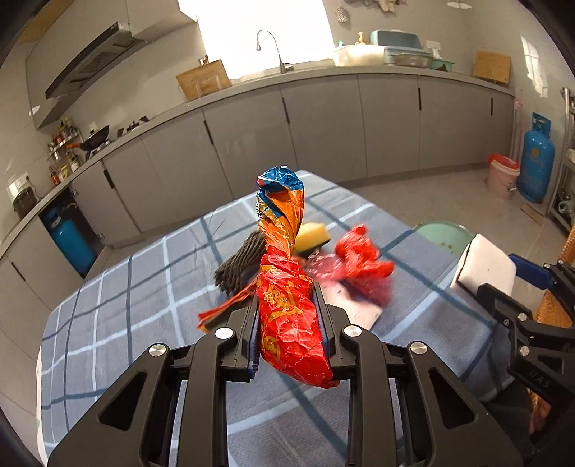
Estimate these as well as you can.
Q: Which is closer to where the photo was taken from, the twisted red-and-orange snack wrapper seen at (285, 288) or the checked tablecloth seen at (118, 311)?
A: The twisted red-and-orange snack wrapper
Q: What's the camera depth reading for the spot at (135, 223) (cm)?
A: 137.6 centimetres
Q: The checked tablecloth seen at (118, 311) is how far from the twisted red-and-orange snack wrapper seen at (285, 288) (cm)?
A: 40.9 centimetres
Q: Does the spot at (148, 179) or the spot at (169, 305) sit farther from the camera?
A: The spot at (148, 179)
